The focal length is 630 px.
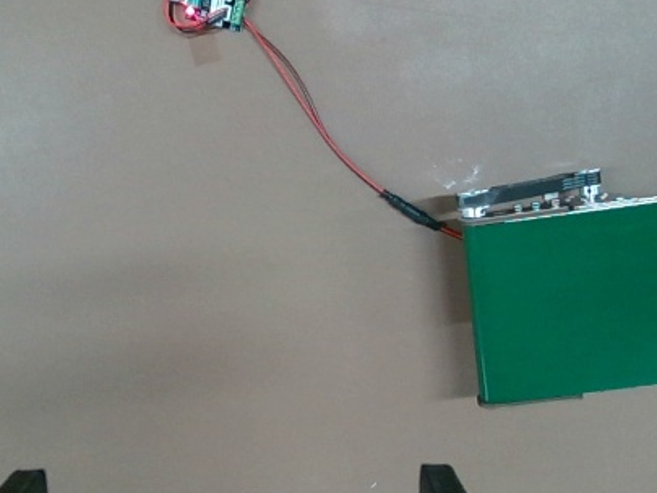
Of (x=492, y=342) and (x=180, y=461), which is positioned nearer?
(x=492, y=342)

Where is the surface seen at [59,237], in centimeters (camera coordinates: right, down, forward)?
(-25.0, -0.8, 56.5)

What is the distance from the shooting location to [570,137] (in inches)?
22.01

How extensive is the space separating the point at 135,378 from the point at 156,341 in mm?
44

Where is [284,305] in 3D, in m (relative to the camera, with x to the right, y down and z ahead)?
(-0.041, 0.055, 0.580)

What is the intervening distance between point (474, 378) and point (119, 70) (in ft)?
1.400

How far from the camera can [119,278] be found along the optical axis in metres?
0.572

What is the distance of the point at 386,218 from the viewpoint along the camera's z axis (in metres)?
0.568

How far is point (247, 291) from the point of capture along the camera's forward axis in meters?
0.577

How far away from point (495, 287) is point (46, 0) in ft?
1.489

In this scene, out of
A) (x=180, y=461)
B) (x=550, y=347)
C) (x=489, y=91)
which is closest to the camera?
(x=550, y=347)

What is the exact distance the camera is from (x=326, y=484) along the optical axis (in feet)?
2.003

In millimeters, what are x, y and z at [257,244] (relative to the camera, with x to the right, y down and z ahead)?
(-66, -2, 569)

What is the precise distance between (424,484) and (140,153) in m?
0.467

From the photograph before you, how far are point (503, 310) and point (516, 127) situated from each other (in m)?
0.162

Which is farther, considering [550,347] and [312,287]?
[312,287]

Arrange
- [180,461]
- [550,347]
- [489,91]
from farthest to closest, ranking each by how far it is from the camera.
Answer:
[180,461] > [489,91] > [550,347]

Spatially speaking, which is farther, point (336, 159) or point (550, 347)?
point (336, 159)

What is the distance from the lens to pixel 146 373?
0.588 m

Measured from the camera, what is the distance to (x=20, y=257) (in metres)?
0.567

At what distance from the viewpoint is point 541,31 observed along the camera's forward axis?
54.3 centimetres

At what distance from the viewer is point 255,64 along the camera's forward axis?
543mm

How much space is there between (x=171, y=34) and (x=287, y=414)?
1.191 feet
